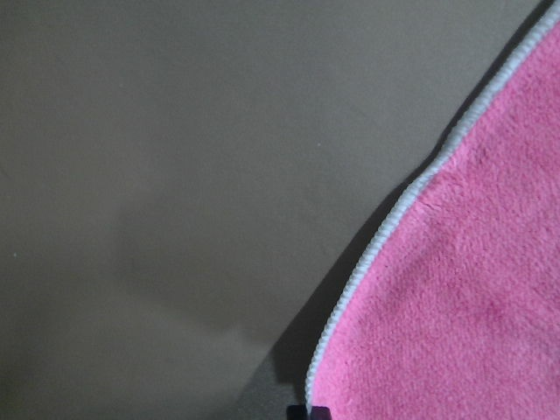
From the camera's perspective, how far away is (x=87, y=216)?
0.178 meters

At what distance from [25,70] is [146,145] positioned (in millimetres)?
63

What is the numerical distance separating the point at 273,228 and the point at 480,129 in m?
0.098

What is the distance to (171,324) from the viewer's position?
0.587ft

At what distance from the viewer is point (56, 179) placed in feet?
0.584

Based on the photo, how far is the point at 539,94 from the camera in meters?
0.171

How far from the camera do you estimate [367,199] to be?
0.178 metres

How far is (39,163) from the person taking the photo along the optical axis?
17.8 cm

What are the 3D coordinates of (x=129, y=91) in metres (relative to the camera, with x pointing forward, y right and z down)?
(0.178, -0.066, -0.053)

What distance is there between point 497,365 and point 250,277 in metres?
0.109

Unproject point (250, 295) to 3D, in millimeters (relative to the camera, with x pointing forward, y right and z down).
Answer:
(179, -13, 36)

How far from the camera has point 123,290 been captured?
17.9cm

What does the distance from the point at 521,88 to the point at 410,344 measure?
11.8cm

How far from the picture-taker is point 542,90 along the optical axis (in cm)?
17.1

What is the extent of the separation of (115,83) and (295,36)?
0.081m

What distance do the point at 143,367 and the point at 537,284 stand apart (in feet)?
0.562

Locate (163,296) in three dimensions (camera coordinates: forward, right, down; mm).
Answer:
(179, -51, 37)

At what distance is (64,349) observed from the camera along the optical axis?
7.06 inches
